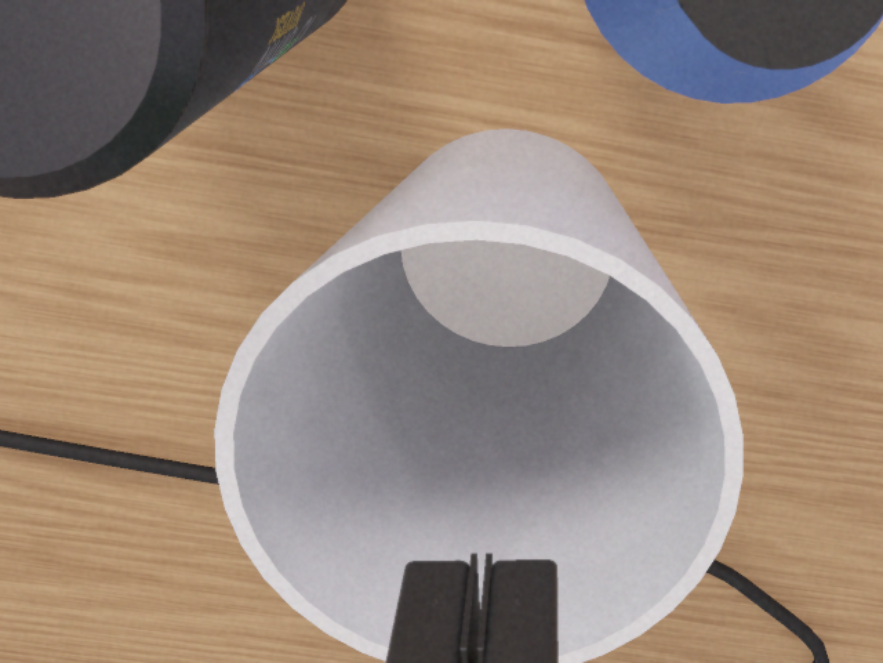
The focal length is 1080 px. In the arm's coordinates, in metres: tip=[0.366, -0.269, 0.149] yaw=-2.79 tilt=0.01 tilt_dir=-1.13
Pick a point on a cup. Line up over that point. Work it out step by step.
Cup: pixel (482, 405)
Spot straight below the gripper: (519, 226)
Offset right in the picture ≈ -0.009 m
Offset up in the picture ≈ -0.036 m
Picture right, in the arm's axes = (cos(yaw), sin(yaw)) = (cos(-2.79), sin(-2.79)) = (-0.939, -0.344)
Picture up, in the arm's axes = (-sin(yaw), cos(yaw)) = (0.344, -0.939)
Move = offset right · picture right + offset up · picture up = -0.009 · (-0.939, -0.344) + (-0.036) · (0.344, -0.939) = (-0.004, 0.037) m
Goal = tip + move = (0.366, -0.269) + (-0.004, 0.037) = (0.362, -0.232) m
Distance to move = √((-0.004)² + 0.037²) = 0.037 m
Lined up before the move (within 0.02 m)? 0.037 ≥ 0.02, so no
